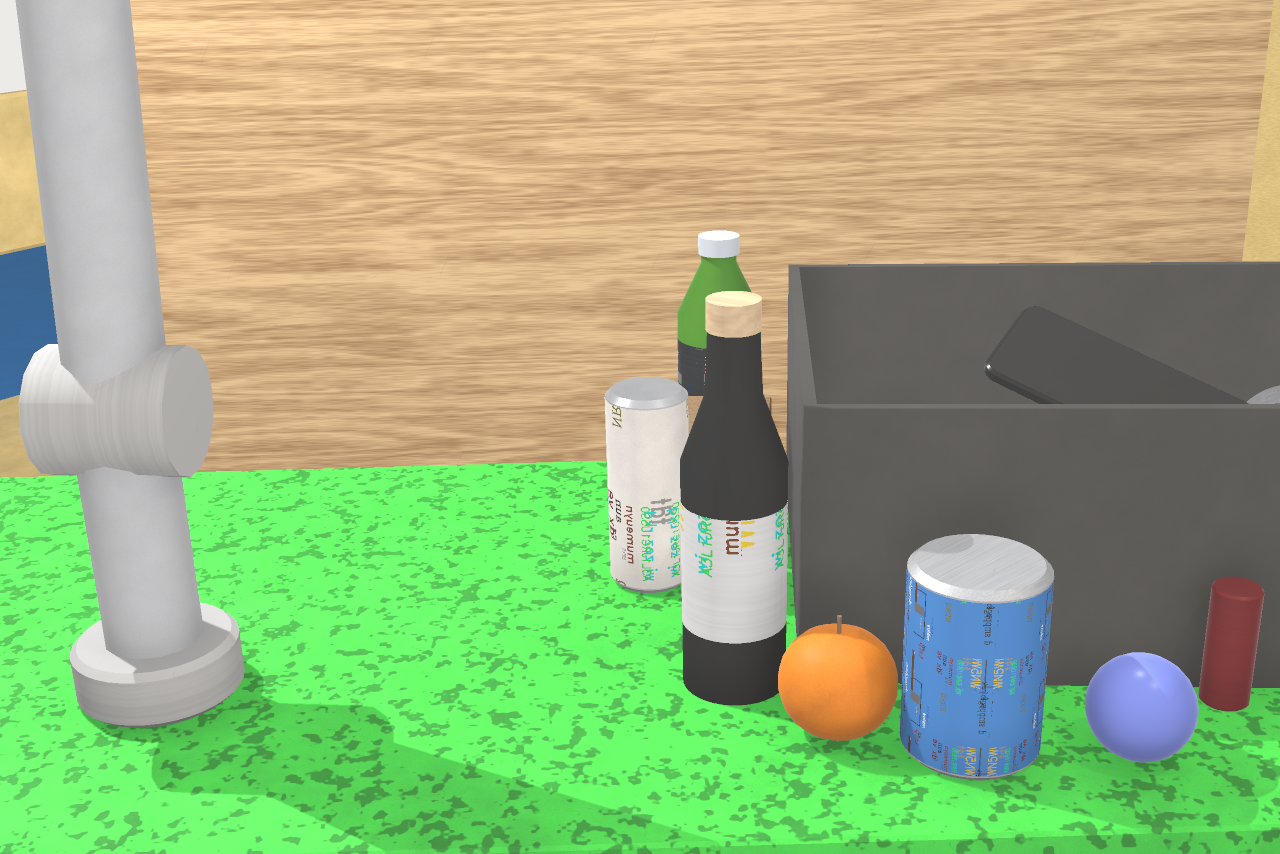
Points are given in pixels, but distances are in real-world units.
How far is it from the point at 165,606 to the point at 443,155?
2.220ft

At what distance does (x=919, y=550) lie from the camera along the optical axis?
79.7cm

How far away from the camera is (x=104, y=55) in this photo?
2.514 feet

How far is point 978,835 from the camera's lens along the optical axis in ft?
2.463

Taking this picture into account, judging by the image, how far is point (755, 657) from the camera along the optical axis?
2.814ft

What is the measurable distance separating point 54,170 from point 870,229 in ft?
2.818

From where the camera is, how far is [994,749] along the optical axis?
30.77 inches

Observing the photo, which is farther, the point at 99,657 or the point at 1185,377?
the point at 1185,377

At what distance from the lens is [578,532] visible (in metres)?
1.089

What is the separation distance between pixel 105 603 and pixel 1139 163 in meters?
1.028

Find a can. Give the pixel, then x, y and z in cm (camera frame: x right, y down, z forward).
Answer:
[975, 655], at (16.8, 11.4, 76.3)

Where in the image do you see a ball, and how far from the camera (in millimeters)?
[1141, 707], 776 millimeters

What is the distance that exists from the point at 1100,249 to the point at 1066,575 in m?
0.697

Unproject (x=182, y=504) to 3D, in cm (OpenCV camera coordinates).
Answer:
(-25.7, 4.3, 85.7)

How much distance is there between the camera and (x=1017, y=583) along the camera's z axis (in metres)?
0.760

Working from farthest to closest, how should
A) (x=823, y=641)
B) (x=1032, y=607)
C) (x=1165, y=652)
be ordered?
(x=1165, y=652) → (x=823, y=641) → (x=1032, y=607)

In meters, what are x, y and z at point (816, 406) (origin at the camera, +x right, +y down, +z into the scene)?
(0.096, -0.011, 0.830)

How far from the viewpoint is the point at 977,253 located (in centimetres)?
146.9
